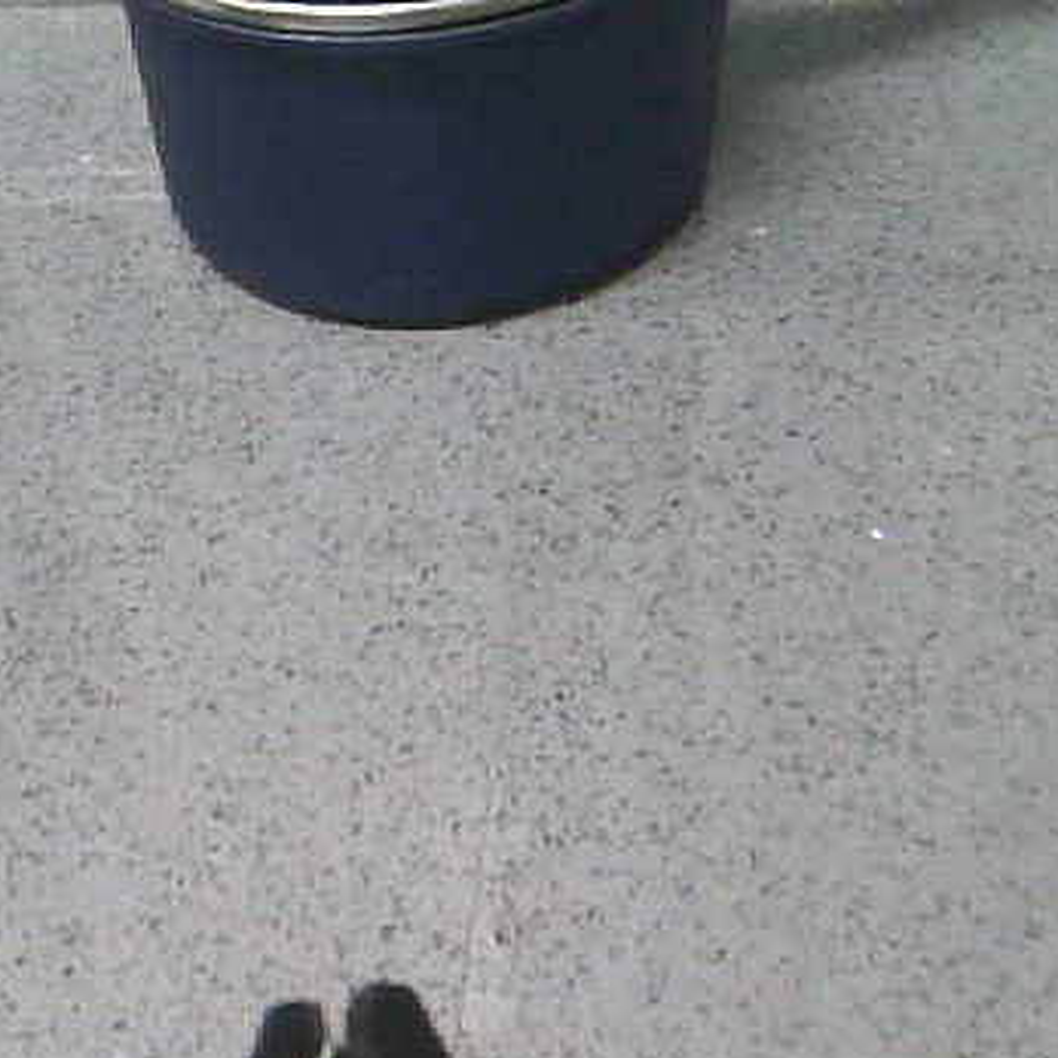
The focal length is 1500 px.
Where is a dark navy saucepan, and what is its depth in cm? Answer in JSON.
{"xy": [377, 160], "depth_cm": 36.2}
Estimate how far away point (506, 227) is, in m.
0.38
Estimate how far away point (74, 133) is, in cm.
48.3
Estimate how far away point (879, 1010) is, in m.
0.27
